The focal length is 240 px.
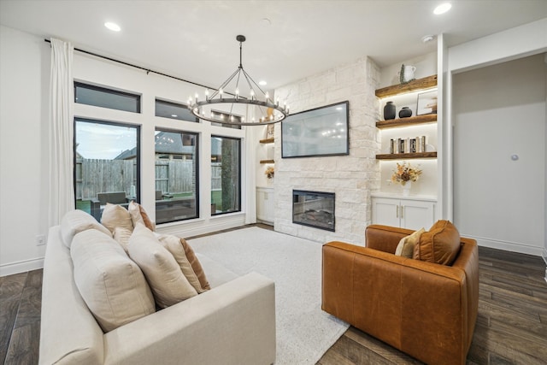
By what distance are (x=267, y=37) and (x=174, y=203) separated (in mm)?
3394

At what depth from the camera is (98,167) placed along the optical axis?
376 cm

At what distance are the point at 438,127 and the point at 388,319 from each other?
2718 millimetres

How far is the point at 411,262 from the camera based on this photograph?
5.17ft

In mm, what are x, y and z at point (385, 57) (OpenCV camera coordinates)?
(1783, -1995, 3770)

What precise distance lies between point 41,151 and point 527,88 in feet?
23.1

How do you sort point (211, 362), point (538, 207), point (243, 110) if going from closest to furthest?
point (211, 362)
point (538, 207)
point (243, 110)

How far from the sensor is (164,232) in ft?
14.4

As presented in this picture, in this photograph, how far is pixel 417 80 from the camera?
354 cm

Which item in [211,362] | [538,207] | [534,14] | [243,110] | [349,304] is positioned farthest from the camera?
[243,110]

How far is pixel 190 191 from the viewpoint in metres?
4.91

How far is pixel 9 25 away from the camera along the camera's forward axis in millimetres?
2912

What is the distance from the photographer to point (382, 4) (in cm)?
257

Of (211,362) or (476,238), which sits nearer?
(211,362)

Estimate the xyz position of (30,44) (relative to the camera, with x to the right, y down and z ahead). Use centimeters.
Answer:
(-319, -181, 309)

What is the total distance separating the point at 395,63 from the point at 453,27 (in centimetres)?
101

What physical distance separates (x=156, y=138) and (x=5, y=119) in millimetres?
1862

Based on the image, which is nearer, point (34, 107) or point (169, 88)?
point (34, 107)

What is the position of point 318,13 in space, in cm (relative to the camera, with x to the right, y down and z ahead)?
(51, -194, 270)

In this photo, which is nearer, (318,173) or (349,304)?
(349,304)

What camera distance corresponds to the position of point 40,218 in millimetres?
3174

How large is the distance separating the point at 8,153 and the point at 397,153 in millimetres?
5380

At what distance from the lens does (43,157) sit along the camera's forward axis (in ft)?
10.4
